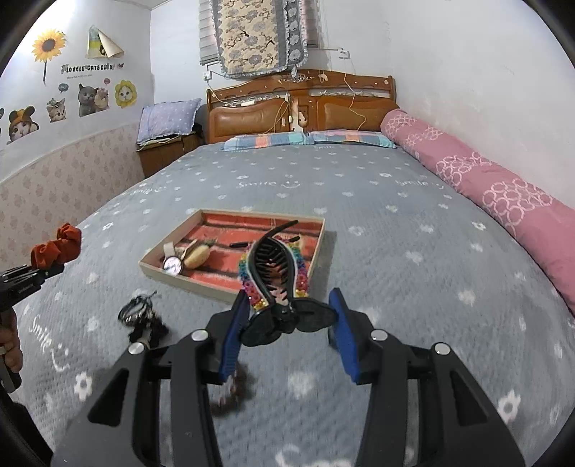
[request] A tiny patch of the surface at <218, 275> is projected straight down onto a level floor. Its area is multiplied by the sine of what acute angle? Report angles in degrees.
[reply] 89
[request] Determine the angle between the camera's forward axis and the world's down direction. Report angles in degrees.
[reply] 58
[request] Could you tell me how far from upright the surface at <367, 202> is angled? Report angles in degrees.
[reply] 90
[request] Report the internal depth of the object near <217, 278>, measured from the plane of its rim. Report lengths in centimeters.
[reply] 2.7
